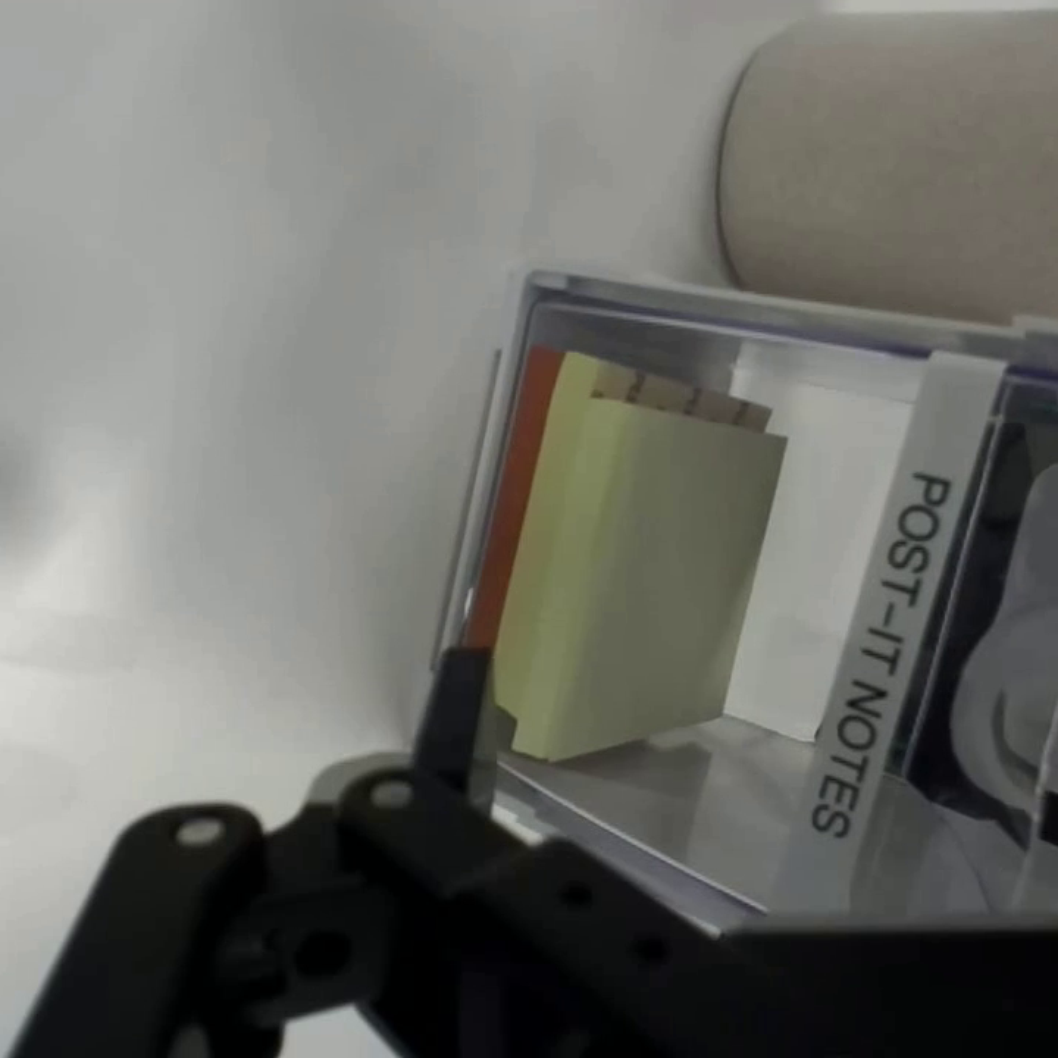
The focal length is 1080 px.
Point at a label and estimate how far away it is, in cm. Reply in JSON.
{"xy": [927, 494], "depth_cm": 16.9}
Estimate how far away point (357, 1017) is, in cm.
25.6
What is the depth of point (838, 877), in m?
0.176
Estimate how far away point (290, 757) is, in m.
0.218
